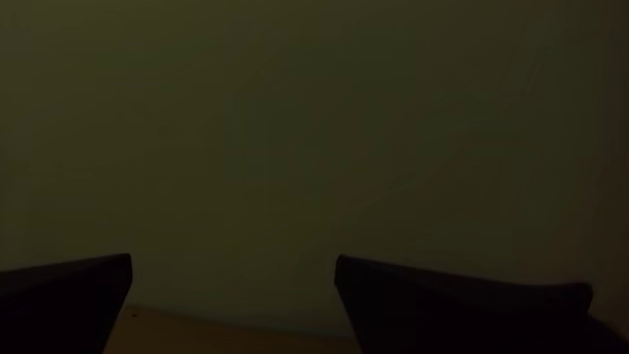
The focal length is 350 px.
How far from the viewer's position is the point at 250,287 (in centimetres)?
54.0

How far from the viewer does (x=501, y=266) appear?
586 mm

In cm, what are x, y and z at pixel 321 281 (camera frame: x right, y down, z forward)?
(1.5, 16.9, 55.0)

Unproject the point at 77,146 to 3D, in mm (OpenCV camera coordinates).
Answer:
(-373, -49, 458)

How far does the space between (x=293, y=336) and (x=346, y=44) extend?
1.503ft

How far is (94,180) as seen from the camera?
0.473m

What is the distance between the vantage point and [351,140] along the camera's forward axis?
501 millimetres

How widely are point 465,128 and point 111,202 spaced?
1.894 ft

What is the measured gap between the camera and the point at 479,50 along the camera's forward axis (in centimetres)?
48.7

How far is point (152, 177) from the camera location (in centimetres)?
48.2

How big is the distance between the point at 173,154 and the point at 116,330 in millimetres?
292

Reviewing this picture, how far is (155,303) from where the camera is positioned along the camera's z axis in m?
0.531

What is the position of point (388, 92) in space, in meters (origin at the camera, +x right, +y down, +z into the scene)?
(0.111, -0.120, 0.490)

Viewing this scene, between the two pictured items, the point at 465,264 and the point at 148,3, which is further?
the point at 465,264

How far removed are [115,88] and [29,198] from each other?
27.7 cm

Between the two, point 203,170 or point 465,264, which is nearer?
point 203,170

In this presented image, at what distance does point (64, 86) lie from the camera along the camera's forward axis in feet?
1.419

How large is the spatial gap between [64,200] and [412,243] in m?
0.590

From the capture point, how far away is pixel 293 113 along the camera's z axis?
483mm

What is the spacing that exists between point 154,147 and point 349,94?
0.295 metres
